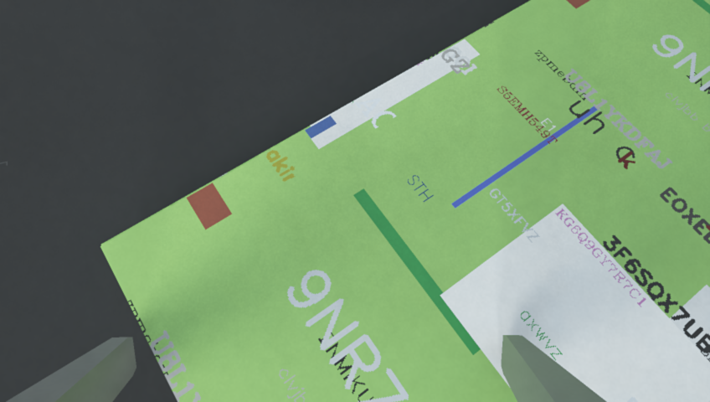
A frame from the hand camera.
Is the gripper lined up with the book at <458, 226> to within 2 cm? no
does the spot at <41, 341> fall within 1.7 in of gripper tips no
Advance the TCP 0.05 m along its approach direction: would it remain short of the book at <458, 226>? no
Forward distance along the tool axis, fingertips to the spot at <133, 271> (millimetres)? 10 mm
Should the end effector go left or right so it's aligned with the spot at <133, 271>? left
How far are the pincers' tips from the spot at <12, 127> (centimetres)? 12.4 cm
